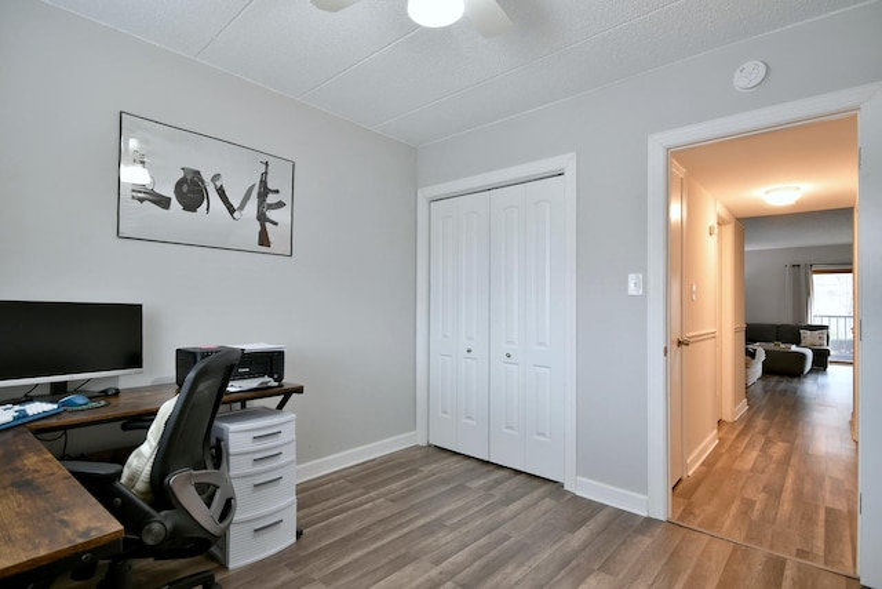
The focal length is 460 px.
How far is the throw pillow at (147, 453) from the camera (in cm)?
154.6
